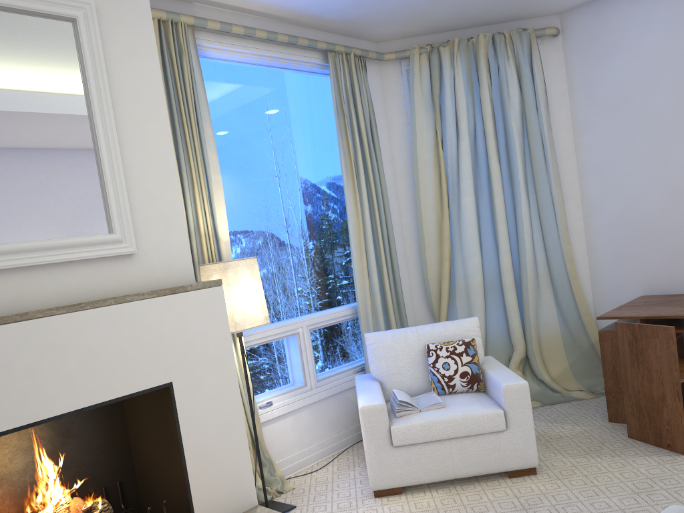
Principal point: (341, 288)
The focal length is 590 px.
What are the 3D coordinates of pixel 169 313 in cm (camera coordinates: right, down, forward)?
(-65, 10, 225)

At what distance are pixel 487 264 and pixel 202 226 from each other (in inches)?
79.0

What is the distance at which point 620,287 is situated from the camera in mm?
3904

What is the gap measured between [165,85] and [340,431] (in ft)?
6.94

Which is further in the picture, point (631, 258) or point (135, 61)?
point (631, 258)

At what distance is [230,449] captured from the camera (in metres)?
2.41

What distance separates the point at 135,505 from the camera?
258cm

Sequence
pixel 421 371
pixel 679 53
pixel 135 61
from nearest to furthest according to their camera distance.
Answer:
pixel 135 61 → pixel 421 371 → pixel 679 53

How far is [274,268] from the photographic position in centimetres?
333

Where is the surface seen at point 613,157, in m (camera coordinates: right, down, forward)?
(1.75, -0.84, 3.81)

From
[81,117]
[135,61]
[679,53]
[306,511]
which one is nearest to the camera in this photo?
[81,117]

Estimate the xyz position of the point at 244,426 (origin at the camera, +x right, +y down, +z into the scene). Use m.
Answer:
(-0.41, 0.57, 2.46)

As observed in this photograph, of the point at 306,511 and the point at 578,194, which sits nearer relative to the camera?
the point at 306,511

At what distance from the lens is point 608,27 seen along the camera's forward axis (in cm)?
372

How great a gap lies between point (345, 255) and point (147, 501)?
185 cm

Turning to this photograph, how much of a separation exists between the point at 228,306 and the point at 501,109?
7.79 feet

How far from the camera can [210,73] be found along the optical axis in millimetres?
3102

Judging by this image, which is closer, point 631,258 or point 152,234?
point 152,234

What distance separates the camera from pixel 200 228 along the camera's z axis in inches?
112

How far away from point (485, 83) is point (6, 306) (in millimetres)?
3101

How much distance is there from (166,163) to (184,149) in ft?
1.57

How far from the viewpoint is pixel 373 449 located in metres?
2.75

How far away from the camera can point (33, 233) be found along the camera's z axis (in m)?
2.01
